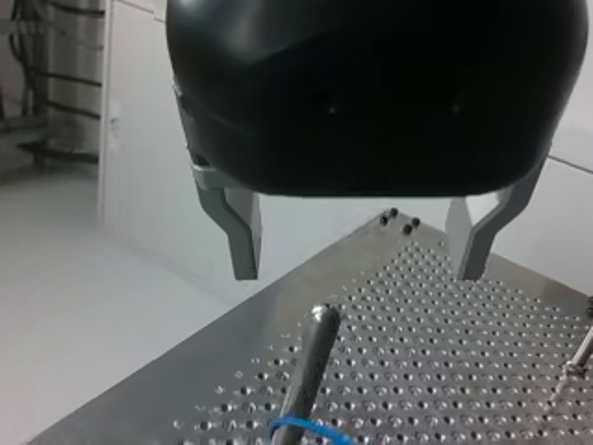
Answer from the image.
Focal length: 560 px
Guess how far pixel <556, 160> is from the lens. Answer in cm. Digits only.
99.7
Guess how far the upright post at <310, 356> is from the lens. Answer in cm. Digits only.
20.4
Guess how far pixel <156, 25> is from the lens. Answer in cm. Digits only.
139.1
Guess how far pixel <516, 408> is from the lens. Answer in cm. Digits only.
41.3
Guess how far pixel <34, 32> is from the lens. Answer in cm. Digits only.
176.3
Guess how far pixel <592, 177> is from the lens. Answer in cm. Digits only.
97.1
